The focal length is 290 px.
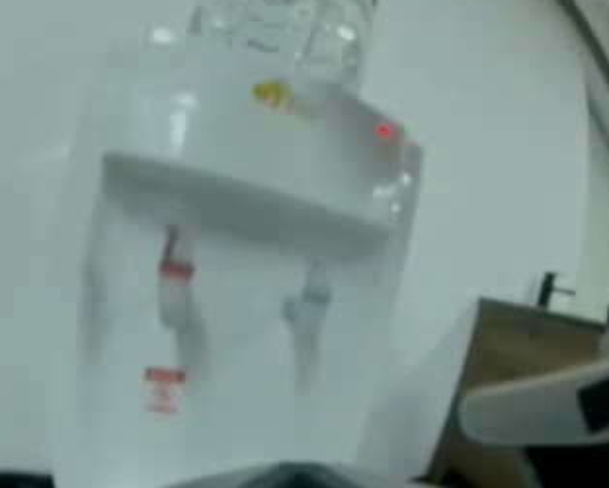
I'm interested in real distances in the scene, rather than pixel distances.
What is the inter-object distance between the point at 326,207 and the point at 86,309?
205 mm

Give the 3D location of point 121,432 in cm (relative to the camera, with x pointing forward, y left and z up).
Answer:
(19.8, 16.4, -15.8)

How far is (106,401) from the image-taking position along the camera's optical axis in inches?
7.70

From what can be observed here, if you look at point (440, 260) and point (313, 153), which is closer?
point (313, 153)

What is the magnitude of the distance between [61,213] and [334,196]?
209 mm

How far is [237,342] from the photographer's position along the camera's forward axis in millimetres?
248

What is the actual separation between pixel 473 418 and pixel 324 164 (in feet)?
0.68

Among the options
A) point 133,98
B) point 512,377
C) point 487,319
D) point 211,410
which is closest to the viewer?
point 133,98

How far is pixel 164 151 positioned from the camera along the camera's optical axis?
202mm

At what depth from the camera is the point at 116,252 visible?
0.20 metres

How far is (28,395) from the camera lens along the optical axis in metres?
0.37

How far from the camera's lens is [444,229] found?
78.5 centimetres

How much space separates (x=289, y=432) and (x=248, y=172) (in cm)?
24.8

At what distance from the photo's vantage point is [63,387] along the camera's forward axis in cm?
16.7

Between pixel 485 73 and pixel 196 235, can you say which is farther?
pixel 485 73

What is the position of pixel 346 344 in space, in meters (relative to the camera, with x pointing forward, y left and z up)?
(0.277, -0.042, -0.098)

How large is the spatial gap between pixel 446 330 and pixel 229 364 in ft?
2.48

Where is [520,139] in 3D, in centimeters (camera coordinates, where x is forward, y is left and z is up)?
(96.0, -77.6, 41.8)

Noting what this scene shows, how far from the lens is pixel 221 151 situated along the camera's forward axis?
0.22 m

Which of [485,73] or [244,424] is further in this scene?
[485,73]

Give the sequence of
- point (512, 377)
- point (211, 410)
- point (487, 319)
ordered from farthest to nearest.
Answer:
1. point (487, 319)
2. point (512, 377)
3. point (211, 410)

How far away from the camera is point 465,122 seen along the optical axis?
32.71 inches

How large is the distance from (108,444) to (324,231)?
276 millimetres
